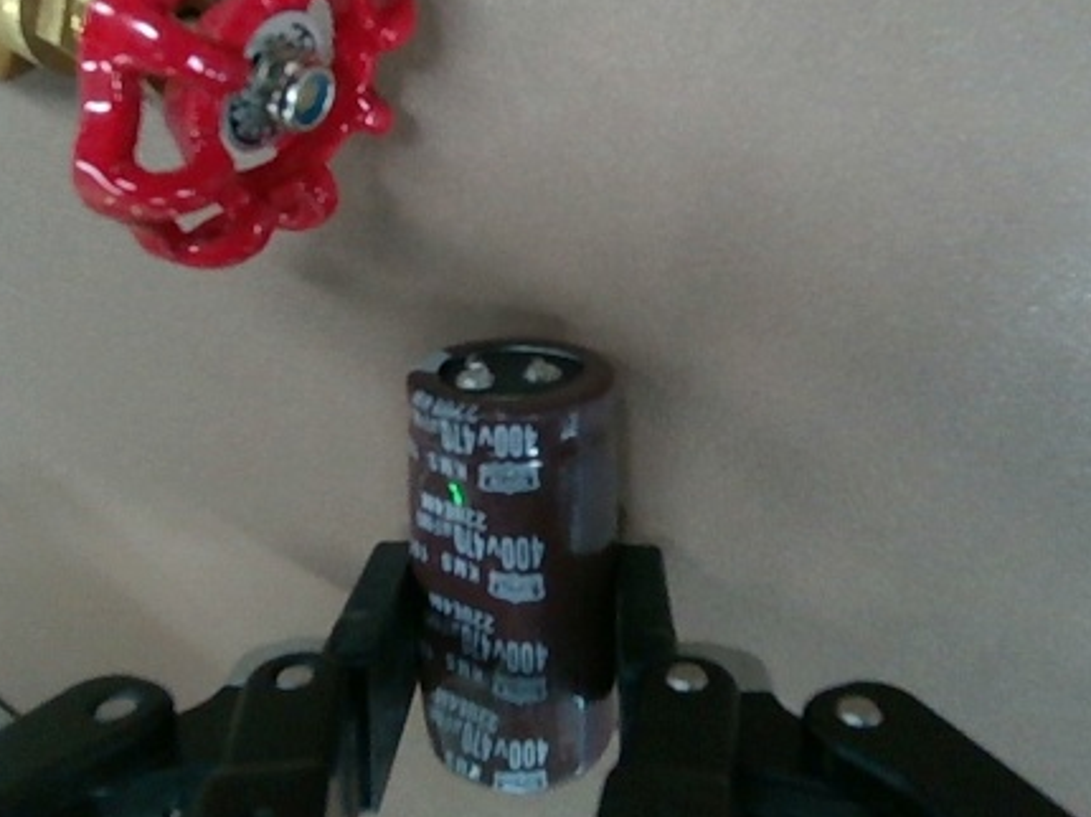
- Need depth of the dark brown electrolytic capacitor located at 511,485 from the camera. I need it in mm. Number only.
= 134
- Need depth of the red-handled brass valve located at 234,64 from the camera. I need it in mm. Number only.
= 104
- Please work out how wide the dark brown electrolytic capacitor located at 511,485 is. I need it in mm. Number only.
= 30
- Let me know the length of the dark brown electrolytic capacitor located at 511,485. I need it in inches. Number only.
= 2.6
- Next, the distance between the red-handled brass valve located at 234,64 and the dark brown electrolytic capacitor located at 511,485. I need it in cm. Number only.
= 6.6
